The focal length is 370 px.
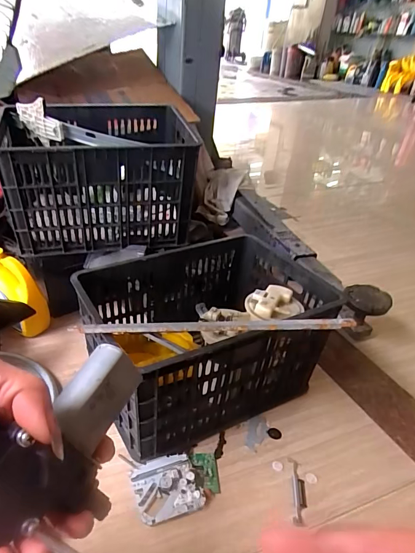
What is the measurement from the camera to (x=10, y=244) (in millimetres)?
1231

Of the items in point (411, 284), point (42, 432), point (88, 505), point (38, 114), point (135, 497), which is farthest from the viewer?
point (411, 284)

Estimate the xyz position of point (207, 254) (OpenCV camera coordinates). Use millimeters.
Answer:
(-7, -49, 980)

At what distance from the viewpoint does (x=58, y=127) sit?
942mm

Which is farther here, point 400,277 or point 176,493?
point 400,277

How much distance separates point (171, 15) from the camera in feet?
5.152

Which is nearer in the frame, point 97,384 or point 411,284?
point 97,384

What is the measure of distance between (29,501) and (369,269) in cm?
150.1

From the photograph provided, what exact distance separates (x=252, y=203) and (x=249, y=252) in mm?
718

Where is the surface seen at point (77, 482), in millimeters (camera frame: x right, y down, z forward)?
(-75, 119, 192)

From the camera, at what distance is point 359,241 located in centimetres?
185.2

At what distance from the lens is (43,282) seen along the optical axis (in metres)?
1.113

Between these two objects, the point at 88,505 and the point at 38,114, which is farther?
the point at 38,114

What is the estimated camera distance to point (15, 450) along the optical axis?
0.562ft

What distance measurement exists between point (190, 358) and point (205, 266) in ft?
1.435

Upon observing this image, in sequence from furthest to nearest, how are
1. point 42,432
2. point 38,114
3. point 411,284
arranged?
point 411,284
point 38,114
point 42,432

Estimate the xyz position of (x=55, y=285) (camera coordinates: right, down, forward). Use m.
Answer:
(-0.459, 0.029, 1.069)

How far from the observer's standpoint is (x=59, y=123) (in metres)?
0.938

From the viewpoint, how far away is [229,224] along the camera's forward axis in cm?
172.6

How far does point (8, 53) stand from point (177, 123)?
851 mm

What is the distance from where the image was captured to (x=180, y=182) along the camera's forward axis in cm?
96.0

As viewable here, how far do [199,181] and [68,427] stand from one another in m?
1.645

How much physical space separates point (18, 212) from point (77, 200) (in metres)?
0.143
